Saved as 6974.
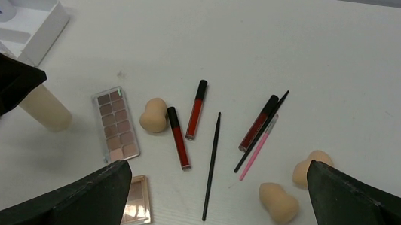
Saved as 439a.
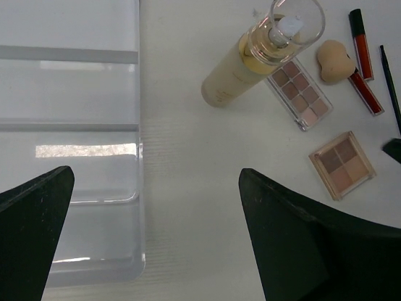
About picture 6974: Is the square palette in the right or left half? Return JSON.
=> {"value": "left"}
